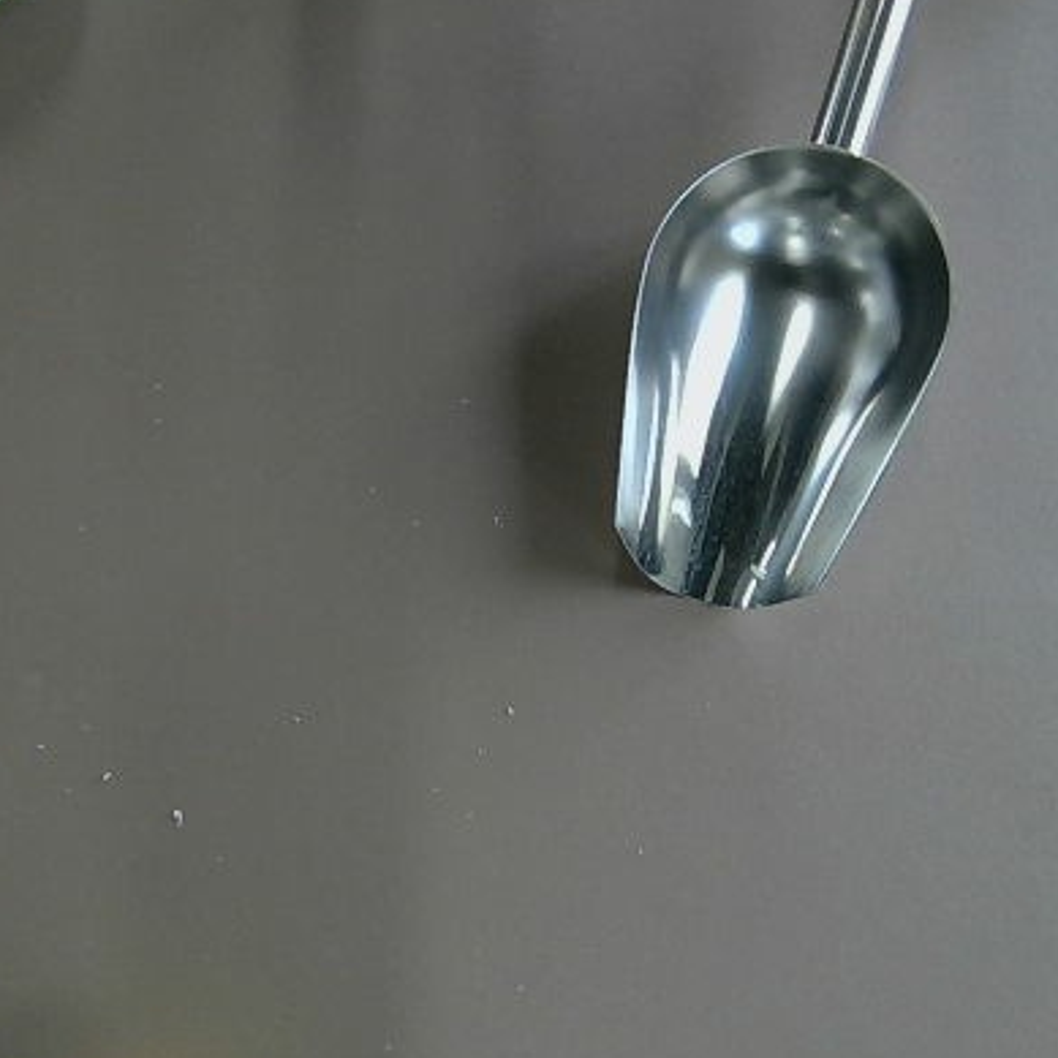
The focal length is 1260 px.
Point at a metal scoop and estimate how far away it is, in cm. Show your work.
Position in the image: (792, 292)
Endpoints: (669, 213), (945, 260)
Size in the image = √((945 − 669)² + (260 − 213)²) = 280 px
Real size ≈ 8.6 cm
Depth = focal length × real size / size in the image = 1260 × 8.6 / 280 = 38.7 cm
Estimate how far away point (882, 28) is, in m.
0.392
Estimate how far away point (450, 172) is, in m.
0.444
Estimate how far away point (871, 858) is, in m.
0.404
